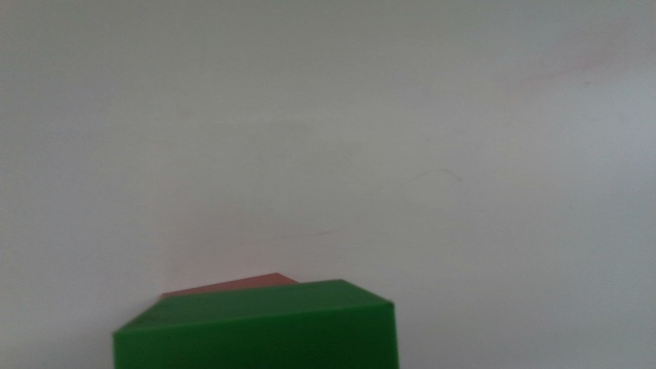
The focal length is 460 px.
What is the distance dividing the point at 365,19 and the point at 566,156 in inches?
4.37

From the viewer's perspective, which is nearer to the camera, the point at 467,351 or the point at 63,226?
the point at 63,226

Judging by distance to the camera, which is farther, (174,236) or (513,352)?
(513,352)

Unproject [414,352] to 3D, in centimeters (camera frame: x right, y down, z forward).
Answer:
(3.9, 7.4, 20.7)

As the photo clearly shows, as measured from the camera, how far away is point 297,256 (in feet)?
0.65

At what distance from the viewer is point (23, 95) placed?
0.18 m

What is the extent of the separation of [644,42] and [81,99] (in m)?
0.25

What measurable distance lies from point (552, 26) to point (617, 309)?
0.446ft

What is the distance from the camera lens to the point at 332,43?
199 millimetres

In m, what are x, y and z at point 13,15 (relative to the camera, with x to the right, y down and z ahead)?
(-0.122, -0.066, 0.181)

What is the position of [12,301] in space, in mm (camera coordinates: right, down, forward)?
(-124, 46, 183)

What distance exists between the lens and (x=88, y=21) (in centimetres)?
18.4

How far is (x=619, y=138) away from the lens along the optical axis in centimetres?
21.9

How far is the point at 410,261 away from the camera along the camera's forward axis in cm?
20.5

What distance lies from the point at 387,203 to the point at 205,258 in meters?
0.08

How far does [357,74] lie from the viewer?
0.20 m

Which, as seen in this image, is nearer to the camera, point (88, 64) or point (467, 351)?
point (88, 64)

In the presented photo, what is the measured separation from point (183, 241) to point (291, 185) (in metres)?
0.05

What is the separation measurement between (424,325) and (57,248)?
156mm

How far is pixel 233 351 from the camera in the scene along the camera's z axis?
13.0cm

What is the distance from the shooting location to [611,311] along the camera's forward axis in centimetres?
22.0
